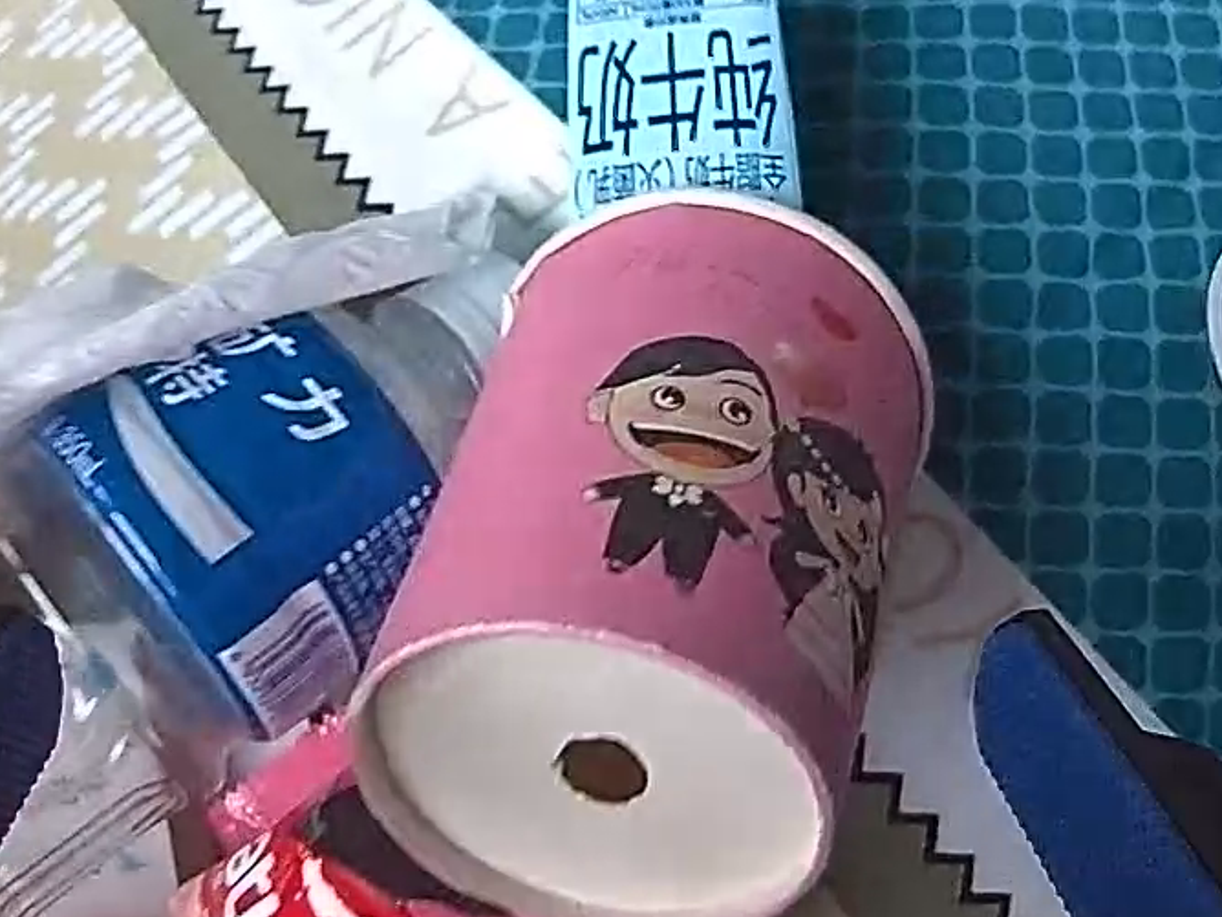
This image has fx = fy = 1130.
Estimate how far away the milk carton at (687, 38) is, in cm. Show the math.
Real span: about 3.7 cm
Endpoints: (566, 52), (780, 28)
Apparent span = sqrt((780 - 566)^2 + (52 - 28)^2) = 215 px
Depth = focal length * real span / apparent span = 1130 * 3.7 / 215 = 19.4 cm
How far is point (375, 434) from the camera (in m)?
0.163
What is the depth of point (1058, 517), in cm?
18.1
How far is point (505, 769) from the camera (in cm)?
11.3
